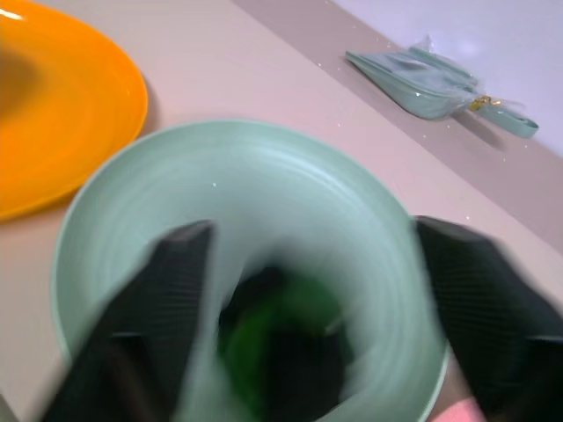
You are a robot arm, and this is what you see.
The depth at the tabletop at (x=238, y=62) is 32.6 cm.
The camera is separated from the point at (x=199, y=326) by 8.5 cm.
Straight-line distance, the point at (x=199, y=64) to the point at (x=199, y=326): 27.3 cm.
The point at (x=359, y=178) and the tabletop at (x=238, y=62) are 17.5 cm apart.
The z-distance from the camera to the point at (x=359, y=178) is 23.3 cm.
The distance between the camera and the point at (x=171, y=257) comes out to 7.5 cm.
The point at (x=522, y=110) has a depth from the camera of 42.9 cm.
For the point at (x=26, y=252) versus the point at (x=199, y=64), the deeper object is the point at (x=199, y=64).
